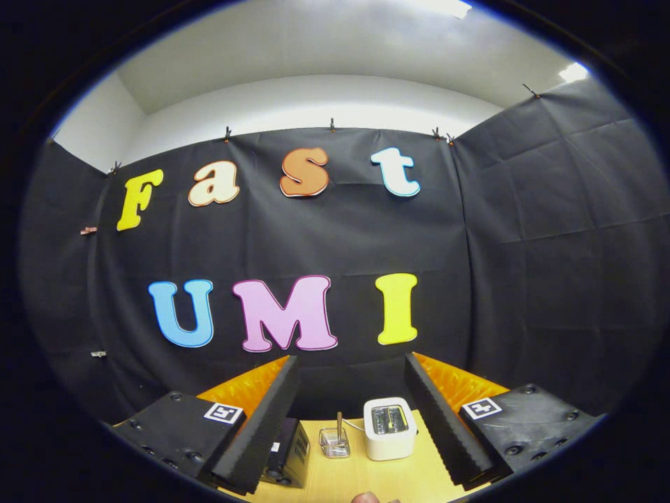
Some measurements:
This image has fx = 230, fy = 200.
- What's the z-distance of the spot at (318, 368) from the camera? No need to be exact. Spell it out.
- seventy-seven centimetres
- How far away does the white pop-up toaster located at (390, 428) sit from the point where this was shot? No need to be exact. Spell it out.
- thirty-eight centimetres
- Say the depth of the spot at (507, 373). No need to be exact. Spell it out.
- sixty-two centimetres
